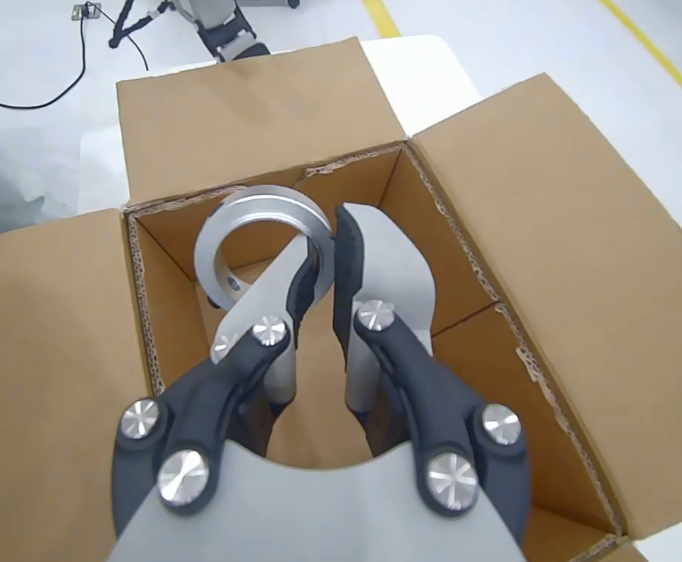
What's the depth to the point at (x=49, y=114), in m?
1.064 metres

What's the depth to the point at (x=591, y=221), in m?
0.245 metres

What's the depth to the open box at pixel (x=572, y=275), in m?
0.243 metres

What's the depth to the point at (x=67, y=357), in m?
0.198 metres

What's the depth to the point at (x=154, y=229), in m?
0.254 metres

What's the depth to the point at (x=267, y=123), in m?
0.278 metres

